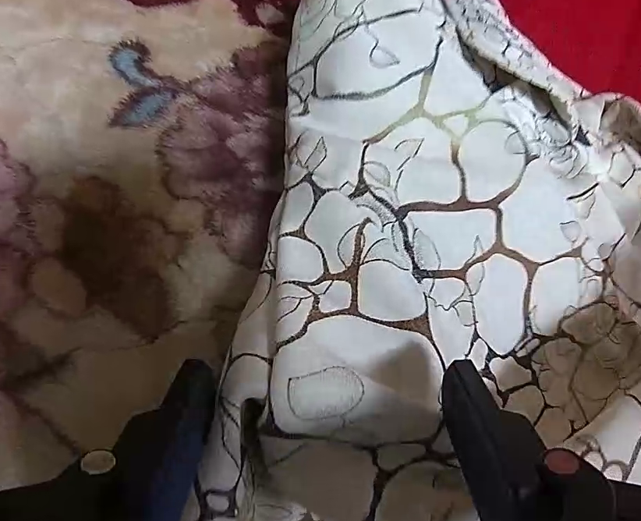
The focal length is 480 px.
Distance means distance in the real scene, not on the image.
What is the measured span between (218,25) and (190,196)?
0.423 feet

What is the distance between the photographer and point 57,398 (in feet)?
0.525

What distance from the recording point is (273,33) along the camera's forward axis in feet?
0.921

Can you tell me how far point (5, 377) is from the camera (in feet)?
0.506

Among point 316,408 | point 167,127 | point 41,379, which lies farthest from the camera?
point 167,127

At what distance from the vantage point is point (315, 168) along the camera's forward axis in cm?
16.0

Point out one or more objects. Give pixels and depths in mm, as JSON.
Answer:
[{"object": "cream crackle-print garment", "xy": [428, 209], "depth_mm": 172}]

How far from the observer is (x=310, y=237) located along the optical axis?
0.147 meters

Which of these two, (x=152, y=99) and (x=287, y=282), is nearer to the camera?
(x=287, y=282)

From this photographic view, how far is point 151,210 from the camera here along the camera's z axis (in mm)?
207

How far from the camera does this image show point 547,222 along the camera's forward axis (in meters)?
0.200

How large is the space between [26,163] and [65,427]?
11.9 cm

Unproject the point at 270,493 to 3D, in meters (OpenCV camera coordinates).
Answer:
(-0.014, 0.066, 0.124)

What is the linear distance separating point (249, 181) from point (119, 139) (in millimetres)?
69

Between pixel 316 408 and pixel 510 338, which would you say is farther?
pixel 510 338

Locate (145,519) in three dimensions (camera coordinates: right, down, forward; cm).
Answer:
(-2.8, 4.1, 6.4)

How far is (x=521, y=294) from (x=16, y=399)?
0.207 meters

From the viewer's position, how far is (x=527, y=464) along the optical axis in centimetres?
7.4
